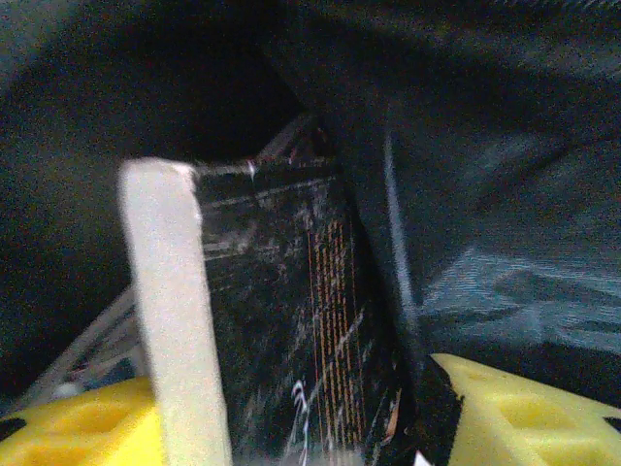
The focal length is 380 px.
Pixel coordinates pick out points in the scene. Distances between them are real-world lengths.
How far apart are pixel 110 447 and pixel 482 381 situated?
0.221 ft

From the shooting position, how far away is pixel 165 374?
2.75 inches

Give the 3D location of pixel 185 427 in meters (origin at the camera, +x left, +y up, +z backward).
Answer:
(0.022, -0.036, -0.071)

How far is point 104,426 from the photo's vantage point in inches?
2.76

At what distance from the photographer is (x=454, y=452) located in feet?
0.246

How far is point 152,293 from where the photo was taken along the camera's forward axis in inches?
2.69

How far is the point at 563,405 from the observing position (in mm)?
66

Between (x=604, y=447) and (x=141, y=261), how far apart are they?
3.12 inches

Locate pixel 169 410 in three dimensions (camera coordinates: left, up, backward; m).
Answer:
(0.025, -0.032, -0.070)

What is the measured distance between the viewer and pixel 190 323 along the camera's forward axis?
69mm

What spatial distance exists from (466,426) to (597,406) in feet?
0.071

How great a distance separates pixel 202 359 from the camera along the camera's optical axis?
70mm

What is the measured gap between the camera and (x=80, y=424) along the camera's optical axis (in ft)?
0.230

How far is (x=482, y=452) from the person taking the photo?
0.063 m

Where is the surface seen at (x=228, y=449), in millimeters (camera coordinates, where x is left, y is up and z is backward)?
(15, -41, -73)

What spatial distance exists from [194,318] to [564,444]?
0.063m
